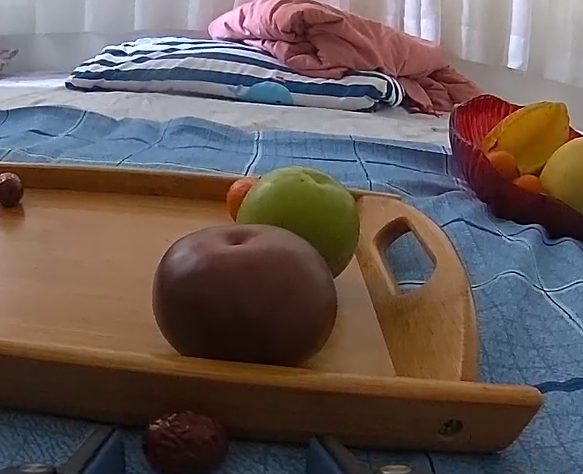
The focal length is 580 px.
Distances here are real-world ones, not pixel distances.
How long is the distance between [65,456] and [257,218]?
14.3 cm

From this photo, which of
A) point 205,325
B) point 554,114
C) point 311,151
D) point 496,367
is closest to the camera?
point 205,325

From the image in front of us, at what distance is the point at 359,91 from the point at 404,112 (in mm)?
201

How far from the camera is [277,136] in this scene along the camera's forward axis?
2.220ft

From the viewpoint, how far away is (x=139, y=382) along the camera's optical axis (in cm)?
16.8

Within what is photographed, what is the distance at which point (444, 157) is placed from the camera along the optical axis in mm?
655

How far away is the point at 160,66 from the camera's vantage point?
117.9 cm

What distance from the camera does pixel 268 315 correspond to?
0.184 m

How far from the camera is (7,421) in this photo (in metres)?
0.166

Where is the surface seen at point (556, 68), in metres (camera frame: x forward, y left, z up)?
(1.658, -0.854, 0.551)

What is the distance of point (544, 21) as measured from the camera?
1.613 m

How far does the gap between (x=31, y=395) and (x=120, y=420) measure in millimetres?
31

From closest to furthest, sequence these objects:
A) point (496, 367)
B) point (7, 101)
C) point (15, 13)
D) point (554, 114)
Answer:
point (496, 367) → point (554, 114) → point (7, 101) → point (15, 13)

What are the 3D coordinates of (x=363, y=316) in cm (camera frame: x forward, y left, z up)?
(26.1, -3.3, -3.6)

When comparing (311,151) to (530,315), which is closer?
(530,315)

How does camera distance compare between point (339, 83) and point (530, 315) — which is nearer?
point (530, 315)

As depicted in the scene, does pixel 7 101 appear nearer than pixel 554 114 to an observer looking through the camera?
No

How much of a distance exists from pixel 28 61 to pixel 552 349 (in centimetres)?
184.5

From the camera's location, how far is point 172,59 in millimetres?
1199

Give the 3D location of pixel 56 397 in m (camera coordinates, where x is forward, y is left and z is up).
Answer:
(0.170, 0.075, -0.051)

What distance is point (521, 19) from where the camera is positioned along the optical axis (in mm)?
1611

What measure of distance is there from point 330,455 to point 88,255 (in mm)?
215

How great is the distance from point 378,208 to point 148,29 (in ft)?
4.970
